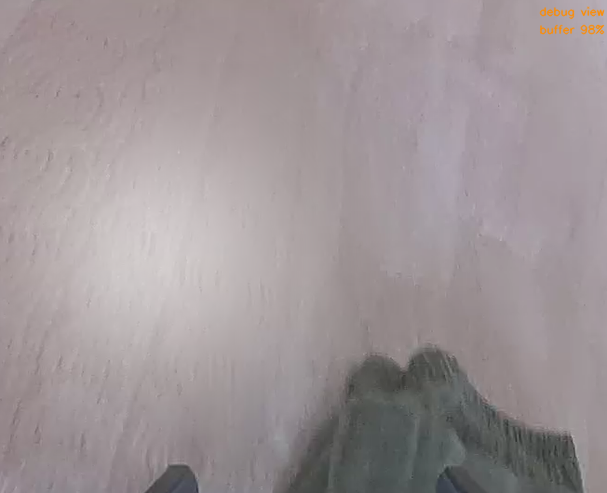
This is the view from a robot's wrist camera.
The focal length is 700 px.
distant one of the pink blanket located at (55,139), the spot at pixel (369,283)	the spot at pixel (369,283)
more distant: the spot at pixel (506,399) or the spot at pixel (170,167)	the spot at pixel (506,399)
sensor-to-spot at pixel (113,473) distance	16.0 cm
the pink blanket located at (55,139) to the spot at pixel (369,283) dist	13.1 cm
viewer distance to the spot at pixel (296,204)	24.6 cm
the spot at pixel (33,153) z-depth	17.5 cm
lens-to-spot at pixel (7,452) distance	14.2 cm
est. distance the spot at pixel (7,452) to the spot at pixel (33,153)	7.9 cm
